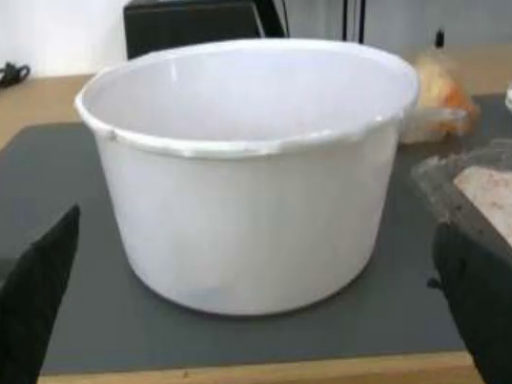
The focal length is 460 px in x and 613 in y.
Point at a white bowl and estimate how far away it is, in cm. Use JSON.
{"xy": [246, 152], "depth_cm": 23.1}
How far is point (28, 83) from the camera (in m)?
0.819
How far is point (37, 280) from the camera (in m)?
0.105
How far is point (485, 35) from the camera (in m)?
2.893
